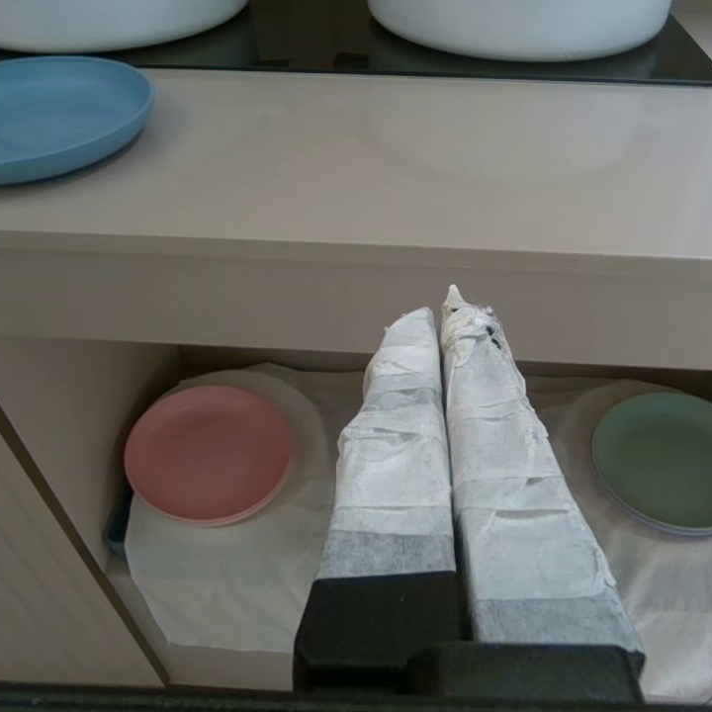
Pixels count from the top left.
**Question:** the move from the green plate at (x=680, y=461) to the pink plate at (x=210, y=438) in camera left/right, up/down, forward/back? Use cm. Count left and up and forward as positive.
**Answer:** [+58.4, +2.4, +3.5]

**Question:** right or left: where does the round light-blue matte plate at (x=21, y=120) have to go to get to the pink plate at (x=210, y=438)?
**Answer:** right

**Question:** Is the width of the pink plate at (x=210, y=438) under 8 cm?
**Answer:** no

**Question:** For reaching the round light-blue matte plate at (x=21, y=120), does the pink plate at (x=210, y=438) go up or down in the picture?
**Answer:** up

